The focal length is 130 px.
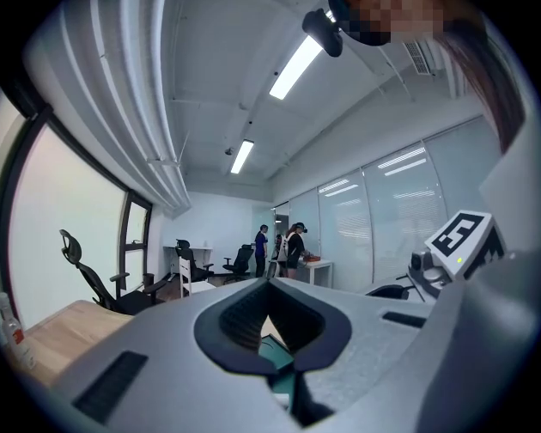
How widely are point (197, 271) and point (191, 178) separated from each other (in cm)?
282.4

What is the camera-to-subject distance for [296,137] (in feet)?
9.021

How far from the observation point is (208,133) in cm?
236.0

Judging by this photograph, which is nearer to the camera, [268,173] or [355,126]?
[355,126]

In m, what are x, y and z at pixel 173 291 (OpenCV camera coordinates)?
(-2.011, 1.578, 2.082)

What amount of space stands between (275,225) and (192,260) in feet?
9.735

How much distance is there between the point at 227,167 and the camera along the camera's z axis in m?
3.604

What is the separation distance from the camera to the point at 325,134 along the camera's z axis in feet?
8.905

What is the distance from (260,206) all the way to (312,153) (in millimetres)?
2416

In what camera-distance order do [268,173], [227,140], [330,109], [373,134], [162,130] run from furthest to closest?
[268,173]
[227,140]
[330,109]
[373,134]
[162,130]

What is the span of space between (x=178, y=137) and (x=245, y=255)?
10.957 feet

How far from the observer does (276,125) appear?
2.413 m

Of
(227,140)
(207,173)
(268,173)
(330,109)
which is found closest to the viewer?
(330,109)

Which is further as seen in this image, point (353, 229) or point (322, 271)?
point (322, 271)

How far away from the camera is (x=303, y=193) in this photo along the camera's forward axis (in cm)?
337.8

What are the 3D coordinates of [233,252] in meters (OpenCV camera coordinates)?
(-1.152, 1.105, 3.815)

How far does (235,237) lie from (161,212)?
2.213 meters

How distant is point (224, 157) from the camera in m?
3.293

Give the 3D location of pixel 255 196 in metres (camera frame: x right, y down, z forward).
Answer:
(-0.532, -0.719, 4.510)

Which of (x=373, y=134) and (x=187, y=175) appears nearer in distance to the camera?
(x=373, y=134)

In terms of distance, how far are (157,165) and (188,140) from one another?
1.687 metres

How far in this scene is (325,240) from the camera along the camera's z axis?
103.32 inches

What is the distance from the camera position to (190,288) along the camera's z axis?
1419mm
